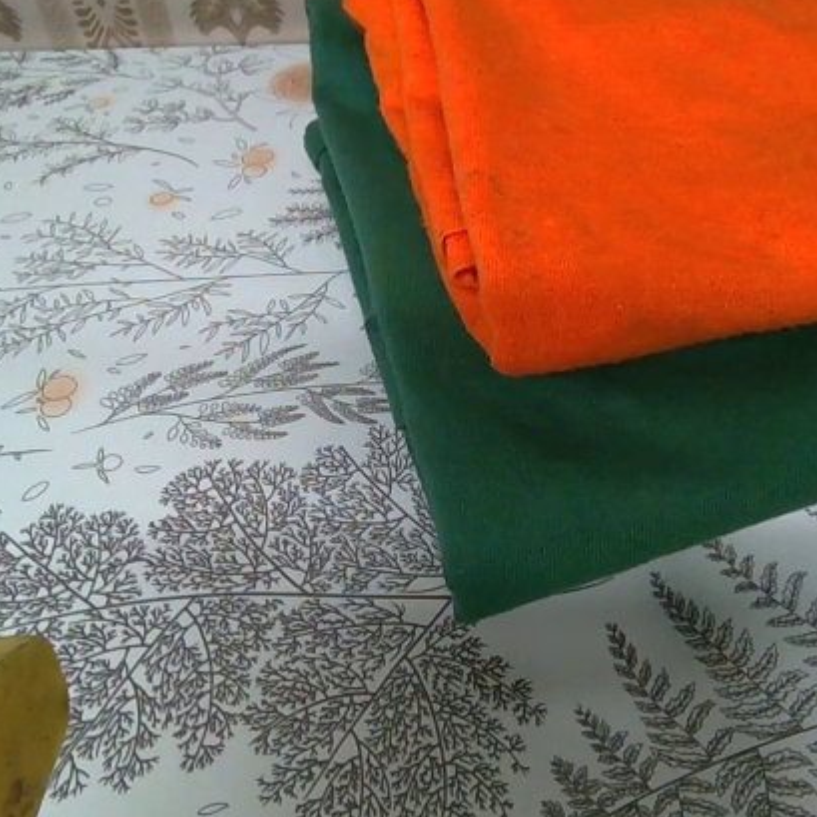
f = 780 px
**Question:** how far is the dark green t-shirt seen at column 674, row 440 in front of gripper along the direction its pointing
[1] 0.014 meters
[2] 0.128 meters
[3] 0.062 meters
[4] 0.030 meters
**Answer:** [3]

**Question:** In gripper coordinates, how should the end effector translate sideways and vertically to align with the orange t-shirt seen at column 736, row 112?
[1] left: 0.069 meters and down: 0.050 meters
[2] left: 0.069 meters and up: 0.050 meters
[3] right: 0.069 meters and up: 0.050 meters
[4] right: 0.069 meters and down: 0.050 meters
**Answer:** [3]

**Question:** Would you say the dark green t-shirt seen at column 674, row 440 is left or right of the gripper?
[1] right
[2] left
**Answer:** [1]

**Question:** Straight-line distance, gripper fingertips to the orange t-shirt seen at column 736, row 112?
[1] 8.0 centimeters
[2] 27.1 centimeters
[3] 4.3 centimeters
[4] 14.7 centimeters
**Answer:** [4]

